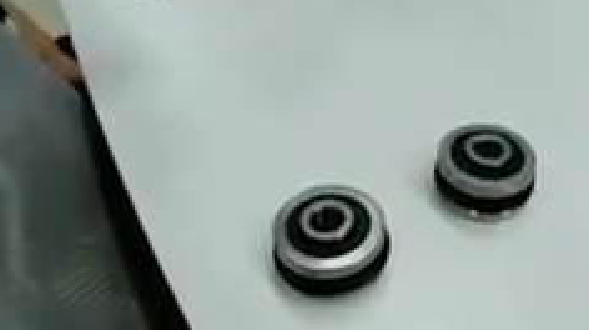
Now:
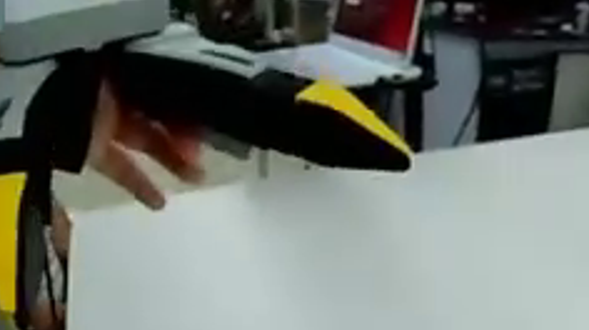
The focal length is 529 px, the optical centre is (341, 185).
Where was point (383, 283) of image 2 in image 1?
out of view
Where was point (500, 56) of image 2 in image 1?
out of view
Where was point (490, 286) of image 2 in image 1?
out of view
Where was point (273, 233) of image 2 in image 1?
out of view
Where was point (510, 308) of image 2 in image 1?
out of view
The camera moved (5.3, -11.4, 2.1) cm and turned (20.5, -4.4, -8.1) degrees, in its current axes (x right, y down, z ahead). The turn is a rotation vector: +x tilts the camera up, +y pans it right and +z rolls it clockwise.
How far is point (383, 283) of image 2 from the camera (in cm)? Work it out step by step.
In image 1: out of view, so can't triangulate
Depth ≈ 45.6 cm
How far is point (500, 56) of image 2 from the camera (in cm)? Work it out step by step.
In image 1: out of view, so can't triangulate
Depth ≈ 210.0 cm
